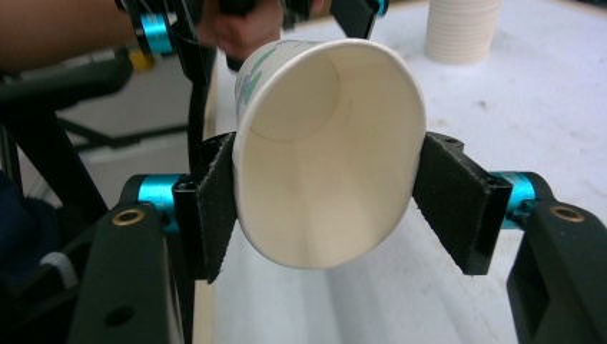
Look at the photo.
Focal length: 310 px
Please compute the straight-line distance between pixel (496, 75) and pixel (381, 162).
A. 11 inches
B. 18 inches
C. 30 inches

A

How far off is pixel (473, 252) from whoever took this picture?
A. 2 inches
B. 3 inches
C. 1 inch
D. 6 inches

B

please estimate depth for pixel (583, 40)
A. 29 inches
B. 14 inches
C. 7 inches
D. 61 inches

B

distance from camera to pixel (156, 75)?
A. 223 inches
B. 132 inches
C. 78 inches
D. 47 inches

C

